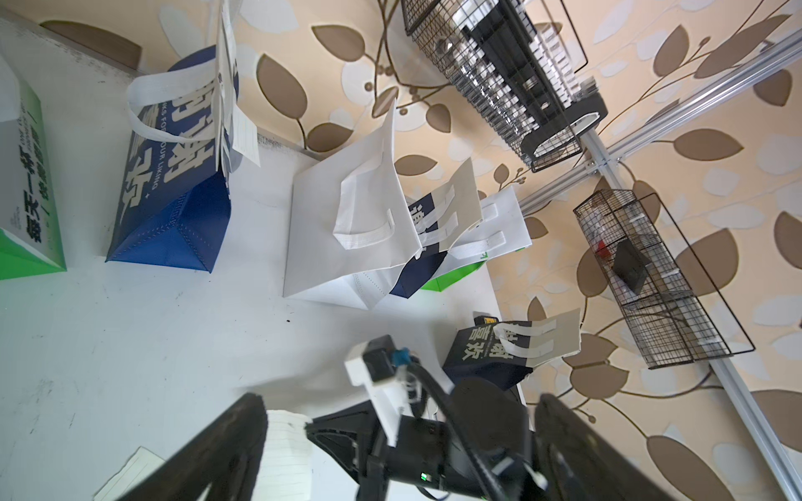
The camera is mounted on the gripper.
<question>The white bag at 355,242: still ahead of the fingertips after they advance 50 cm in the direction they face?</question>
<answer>no</answer>
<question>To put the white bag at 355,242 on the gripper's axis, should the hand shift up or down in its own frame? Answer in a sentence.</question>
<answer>Move down.</answer>
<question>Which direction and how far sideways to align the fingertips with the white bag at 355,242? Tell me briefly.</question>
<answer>Should be 6.2 cm to the left.</answer>
